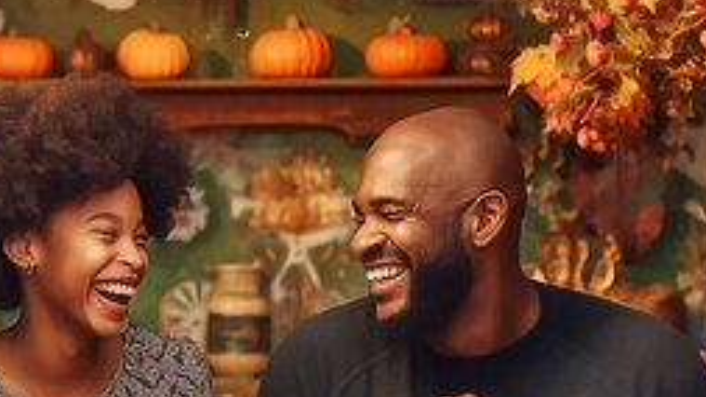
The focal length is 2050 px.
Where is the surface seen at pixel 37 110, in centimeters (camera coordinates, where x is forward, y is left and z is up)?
(387, 60, 17)

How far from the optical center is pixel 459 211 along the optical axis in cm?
387

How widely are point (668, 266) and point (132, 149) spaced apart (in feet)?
9.77

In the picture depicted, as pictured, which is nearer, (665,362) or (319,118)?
(665,362)

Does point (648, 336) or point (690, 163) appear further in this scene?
point (690, 163)

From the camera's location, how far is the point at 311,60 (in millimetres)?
6258

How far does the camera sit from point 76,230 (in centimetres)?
368

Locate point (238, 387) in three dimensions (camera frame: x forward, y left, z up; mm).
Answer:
(6077, 340, -560)

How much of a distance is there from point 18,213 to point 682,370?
1.25 meters

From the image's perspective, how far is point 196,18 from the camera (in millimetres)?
6463

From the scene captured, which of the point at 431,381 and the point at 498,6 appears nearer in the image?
the point at 431,381

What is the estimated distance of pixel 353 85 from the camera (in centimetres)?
624

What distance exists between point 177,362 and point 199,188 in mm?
2674

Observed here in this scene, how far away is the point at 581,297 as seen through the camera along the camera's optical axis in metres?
3.97

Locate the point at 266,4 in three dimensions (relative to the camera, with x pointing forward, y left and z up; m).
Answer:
(6.50, 0.27, 0.61)

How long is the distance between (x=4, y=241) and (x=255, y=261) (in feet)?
8.84

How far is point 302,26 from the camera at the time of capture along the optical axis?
21.1 ft

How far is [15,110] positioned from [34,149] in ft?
0.64

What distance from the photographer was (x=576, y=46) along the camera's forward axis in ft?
18.3

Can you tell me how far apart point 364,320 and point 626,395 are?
0.52 m

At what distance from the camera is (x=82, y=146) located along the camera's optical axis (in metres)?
3.78
